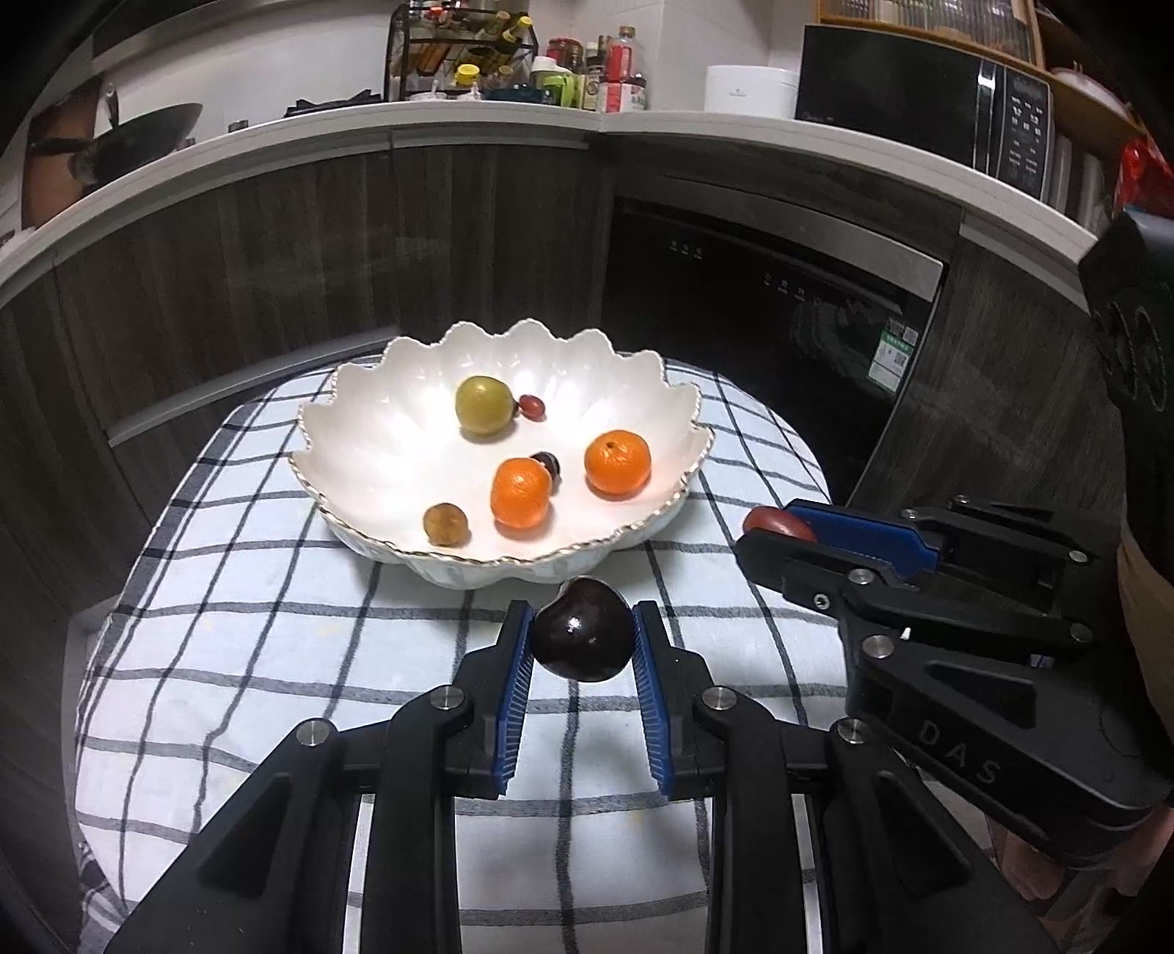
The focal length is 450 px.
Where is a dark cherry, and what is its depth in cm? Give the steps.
Location: (585, 634)
Endpoints: (551, 671), (621, 597)
Span in the image = √((621 − 551)² + (671 − 597)²) = 102 px
Physical span ≈ 2.6 cm
Distance from the camera = focal length × physical span / span in the image = 450 × 2.6 / 102 = 11.5 cm
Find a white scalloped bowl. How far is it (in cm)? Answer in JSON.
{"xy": [389, 452], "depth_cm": 32.7}
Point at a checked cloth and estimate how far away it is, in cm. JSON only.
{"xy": [246, 624], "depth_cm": 20.9}
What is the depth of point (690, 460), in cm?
27.1
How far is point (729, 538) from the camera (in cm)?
29.9
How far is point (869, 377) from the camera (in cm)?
45.2
